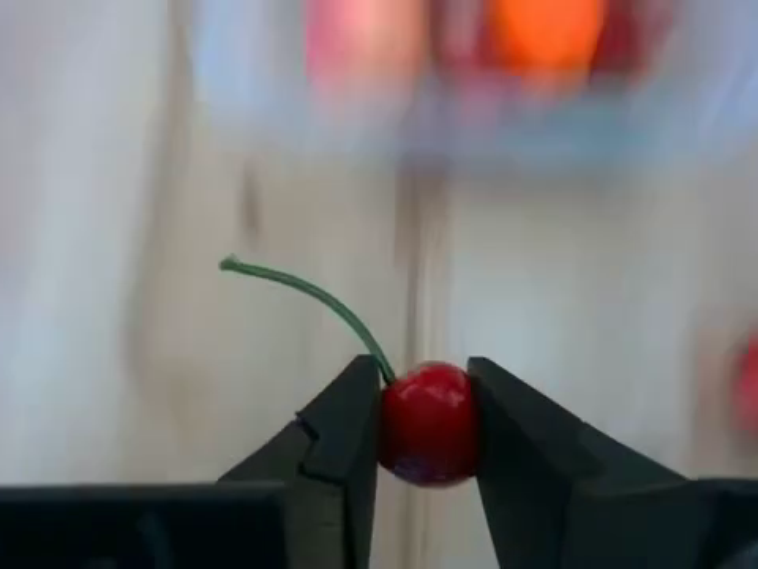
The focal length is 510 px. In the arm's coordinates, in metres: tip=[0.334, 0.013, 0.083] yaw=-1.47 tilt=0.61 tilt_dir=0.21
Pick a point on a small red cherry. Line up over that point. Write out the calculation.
Small red cherry: at (430, 419)
Going straight down, the gripper lands at: (421, 378)
Offset right in the image ≈ 0.001 m
Offset up in the image ≈ -0.009 m
Image right, in the arm's axes = (cos(yaw), sin(yaw)) = (cos(-1.47), sin(-1.47)) = (0.101, -0.995)
Image up, in the arm's axes = (-sin(yaw), cos(yaw)) = (0.995, 0.101)
Move = offset right × image right + offset up × image up = 0.001 × (0.101, -0.995) + (-0.009) × (0.995, 0.101) = (-0.009, -0.002) m
New position = tip + move = (0.334, 0.013) + (-0.009, -0.002) = (0.325, 0.011) m
Distance to move = √((-0.009)² + (-0.002)²) = 0.009 m
Lined up before the move (within 0.02 m)? 0.009 < 0.02, so yes
